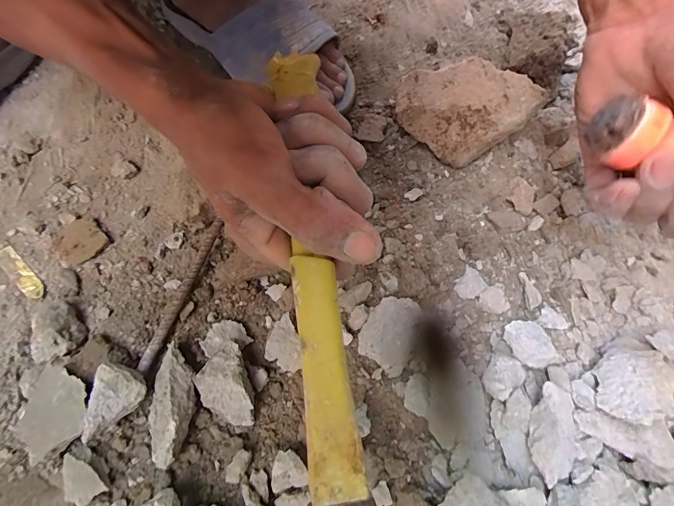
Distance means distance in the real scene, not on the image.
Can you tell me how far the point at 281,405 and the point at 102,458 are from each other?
121 mm

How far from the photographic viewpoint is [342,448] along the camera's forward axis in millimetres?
150

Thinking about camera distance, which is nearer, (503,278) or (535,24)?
(503,278)

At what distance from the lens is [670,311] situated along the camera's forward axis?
32.8 cm

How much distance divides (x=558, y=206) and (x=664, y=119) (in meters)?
0.160

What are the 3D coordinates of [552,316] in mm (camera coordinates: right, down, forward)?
(179, 53, 314)

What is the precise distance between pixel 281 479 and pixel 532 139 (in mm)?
359

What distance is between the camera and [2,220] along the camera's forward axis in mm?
322

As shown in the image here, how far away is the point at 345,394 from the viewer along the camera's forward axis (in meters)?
0.159

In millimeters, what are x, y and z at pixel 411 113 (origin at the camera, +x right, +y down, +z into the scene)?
(66, -124, 334)

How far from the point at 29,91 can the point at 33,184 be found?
12.0cm

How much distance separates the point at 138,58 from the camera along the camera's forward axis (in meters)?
0.207

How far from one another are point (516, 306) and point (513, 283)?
0.019 meters

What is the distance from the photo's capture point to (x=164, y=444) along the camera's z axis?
23.6cm

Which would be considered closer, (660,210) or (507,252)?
(660,210)

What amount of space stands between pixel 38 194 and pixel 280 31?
272 millimetres

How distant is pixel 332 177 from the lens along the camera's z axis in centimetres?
18.5

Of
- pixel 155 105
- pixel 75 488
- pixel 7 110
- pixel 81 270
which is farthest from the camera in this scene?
pixel 7 110

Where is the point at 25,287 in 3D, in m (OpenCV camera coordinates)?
(-0.246, 0.027, 0.298)

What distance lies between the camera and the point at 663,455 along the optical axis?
0.860 feet

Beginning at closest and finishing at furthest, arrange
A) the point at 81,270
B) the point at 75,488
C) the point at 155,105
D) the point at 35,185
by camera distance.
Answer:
the point at 155,105, the point at 75,488, the point at 81,270, the point at 35,185

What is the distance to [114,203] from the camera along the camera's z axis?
1.112 feet

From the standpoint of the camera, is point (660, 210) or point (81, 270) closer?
point (660, 210)
